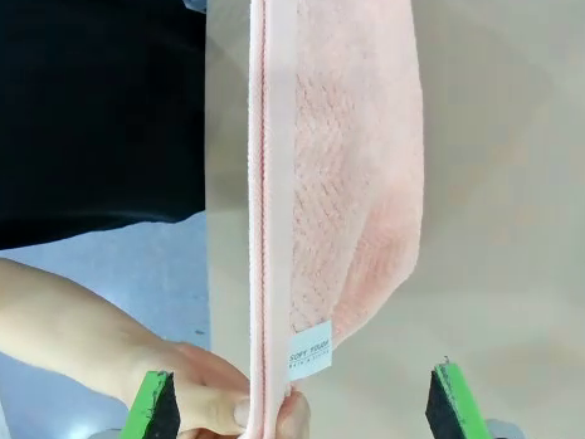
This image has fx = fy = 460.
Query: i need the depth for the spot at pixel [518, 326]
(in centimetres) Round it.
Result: 52 centimetres
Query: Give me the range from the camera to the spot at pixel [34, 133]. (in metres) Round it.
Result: 0.46 metres
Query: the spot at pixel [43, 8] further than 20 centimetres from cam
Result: Yes
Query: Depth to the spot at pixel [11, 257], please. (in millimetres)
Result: 2422 millimetres
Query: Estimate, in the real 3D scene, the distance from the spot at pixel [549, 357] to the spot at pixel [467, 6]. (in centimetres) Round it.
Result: 46 centimetres
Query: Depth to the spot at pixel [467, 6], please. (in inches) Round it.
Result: 20 inches
